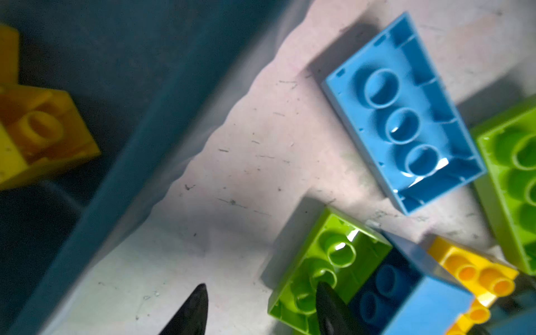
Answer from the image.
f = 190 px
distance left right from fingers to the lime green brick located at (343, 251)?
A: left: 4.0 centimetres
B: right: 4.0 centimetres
B

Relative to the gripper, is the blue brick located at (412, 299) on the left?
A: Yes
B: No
B

